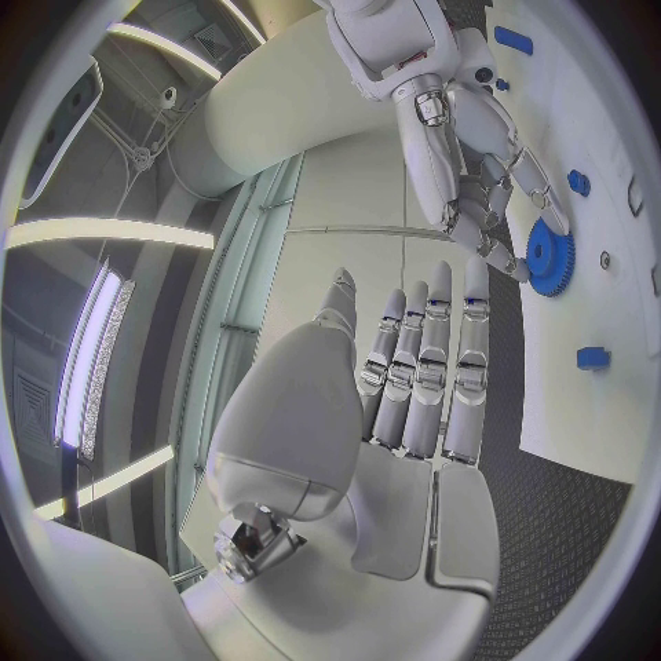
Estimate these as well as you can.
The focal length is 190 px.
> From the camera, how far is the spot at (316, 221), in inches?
I'd say 47.8 in.
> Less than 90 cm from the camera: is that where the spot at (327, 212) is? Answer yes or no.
no
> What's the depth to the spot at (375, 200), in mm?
About 1058 mm from the camera.
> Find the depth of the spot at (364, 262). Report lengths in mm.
Roughly 1038 mm.
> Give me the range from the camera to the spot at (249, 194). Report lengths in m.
That's 1.801 m.
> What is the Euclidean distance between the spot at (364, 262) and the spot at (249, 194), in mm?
Approximately 1668 mm.
